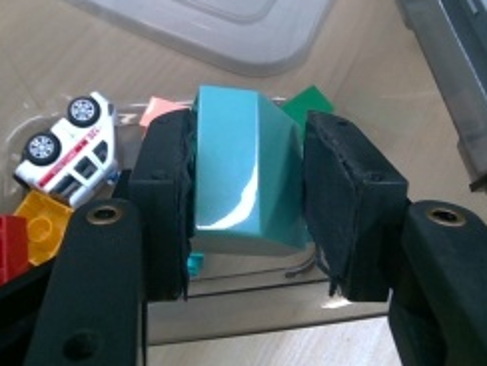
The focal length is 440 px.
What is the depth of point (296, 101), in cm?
24.5
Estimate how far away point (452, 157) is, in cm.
15.8
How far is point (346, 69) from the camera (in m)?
0.243
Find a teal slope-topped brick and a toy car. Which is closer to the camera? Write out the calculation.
Teal slope-topped brick: pixel (250, 223), depth ≈ 8.6 cm
Toy car: pixel (68, 163), depth ≈ 22.0 cm
Depths: 8.6 < 22.0
Closer to the camera: teal slope-topped brick
